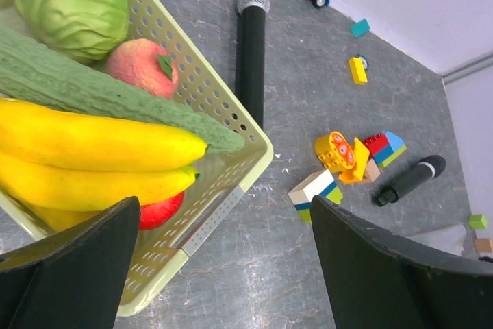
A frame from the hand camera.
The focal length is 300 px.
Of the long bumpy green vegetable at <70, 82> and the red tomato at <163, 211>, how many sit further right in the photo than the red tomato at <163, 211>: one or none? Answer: none
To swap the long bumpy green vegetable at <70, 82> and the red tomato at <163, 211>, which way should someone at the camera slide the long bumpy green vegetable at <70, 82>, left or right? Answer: right
